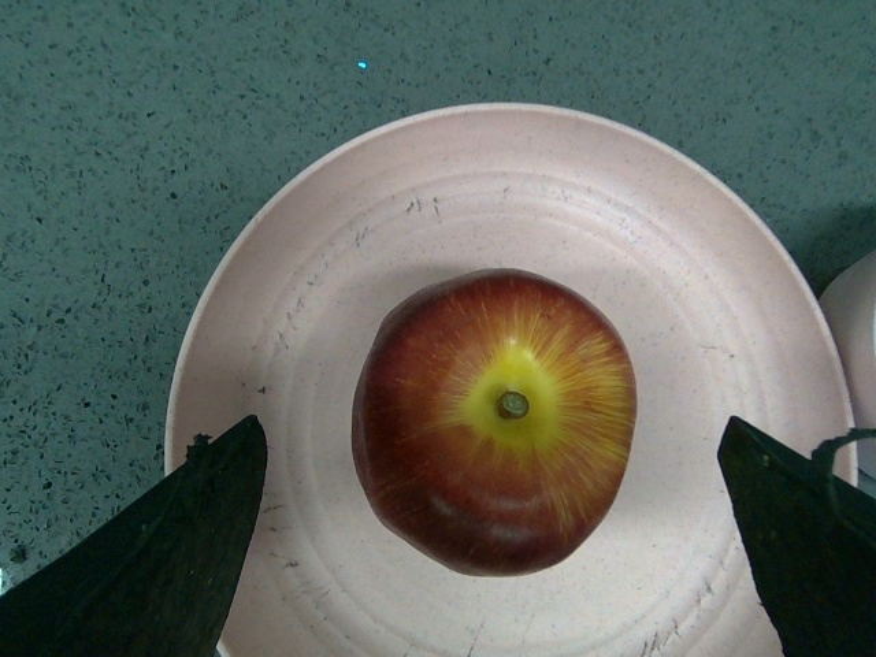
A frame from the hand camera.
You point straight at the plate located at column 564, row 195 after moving 39 millimeters to the right and 10 millimeters up.
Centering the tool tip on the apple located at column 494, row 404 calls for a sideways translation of 3 millimeters to the right.
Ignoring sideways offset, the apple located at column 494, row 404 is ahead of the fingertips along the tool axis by 21 millimeters.
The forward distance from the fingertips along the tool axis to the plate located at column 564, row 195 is 128 millimeters.
